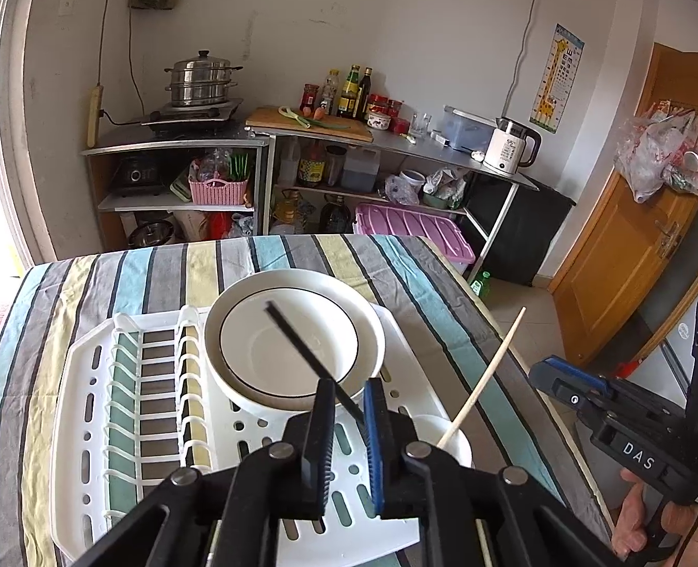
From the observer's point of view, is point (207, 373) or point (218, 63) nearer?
point (207, 373)

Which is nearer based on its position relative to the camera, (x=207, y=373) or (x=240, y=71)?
(x=207, y=373)

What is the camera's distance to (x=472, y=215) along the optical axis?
1542 mm

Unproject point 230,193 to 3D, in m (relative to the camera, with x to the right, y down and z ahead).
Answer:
(-0.421, -0.327, 1.055)

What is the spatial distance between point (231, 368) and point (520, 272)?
2039mm

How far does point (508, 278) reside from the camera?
1883 mm

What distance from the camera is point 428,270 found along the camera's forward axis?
510 millimetres

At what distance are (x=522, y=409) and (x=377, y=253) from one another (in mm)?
323

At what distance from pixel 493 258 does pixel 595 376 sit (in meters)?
1.780

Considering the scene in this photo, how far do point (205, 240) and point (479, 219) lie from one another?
136.0 centimetres

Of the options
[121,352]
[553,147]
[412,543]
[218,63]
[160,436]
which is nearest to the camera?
[412,543]

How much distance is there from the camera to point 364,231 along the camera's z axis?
4.345 feet

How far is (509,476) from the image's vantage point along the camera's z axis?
5.9 centimetres

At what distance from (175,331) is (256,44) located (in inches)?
53.53

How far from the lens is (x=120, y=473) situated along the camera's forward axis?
0.586ft

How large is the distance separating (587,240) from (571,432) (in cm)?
121.1

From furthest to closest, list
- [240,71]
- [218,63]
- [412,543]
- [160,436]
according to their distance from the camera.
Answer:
[240,71] → [218,63] → [160,436] → [412,543]

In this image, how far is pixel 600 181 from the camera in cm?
140.9

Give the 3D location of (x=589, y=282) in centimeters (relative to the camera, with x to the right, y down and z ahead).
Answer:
(140.5, -3.4, 146.9)

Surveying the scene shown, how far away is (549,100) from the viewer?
1.316m

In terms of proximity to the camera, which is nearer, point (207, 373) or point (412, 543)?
point (412, 543)

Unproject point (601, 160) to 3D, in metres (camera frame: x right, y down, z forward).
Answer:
(1.483, -0.761, 1.328)

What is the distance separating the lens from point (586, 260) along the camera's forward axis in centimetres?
155.9
